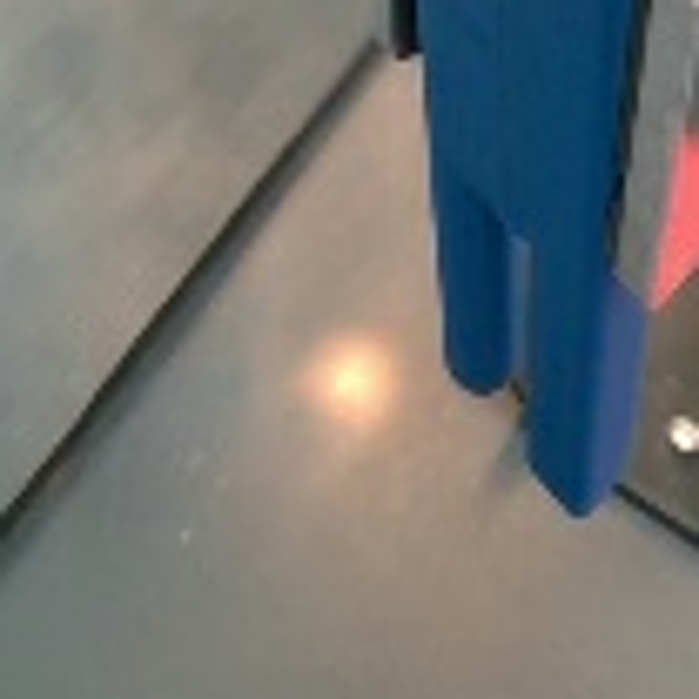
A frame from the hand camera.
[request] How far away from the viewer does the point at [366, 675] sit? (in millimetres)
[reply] The point at [366, 675] sits about 354 millimetres away.
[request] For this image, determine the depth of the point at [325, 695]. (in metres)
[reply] Around 0.353 metres.
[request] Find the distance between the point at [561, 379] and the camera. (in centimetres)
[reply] The depth is 16.0 centimetres.
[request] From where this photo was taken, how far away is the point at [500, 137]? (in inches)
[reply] Looks like 5.5 inches.
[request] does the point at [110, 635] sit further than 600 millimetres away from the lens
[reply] no
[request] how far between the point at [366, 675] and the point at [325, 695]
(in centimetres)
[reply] My estimate is 1.4 centimetres.
